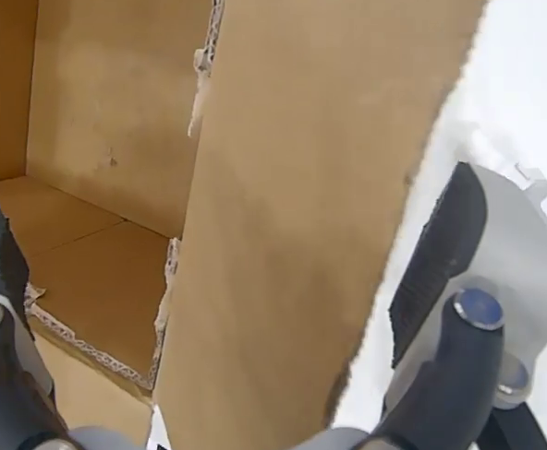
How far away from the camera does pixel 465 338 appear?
0.257 feet

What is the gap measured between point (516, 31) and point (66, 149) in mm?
388

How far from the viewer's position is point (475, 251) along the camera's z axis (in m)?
0.086

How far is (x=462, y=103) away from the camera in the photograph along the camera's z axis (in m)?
0.291

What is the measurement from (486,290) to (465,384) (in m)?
0.018

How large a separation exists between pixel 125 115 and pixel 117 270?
0.139 m

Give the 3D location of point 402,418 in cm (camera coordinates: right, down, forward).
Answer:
(1.9, 2.9, 7.2)

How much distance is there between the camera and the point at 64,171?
0.426m

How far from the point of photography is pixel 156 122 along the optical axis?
1.216ft

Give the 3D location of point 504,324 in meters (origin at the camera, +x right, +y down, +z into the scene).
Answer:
(0.041, 0.018, 0.086)

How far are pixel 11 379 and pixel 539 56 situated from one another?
307 mm

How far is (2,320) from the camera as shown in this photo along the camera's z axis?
79 millimetres

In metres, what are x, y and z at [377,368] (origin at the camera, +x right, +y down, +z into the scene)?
(0.077, 0.113, 0.369)

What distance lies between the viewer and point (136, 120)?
0.377 meters

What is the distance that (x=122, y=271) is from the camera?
330 mm

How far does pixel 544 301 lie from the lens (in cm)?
8.5
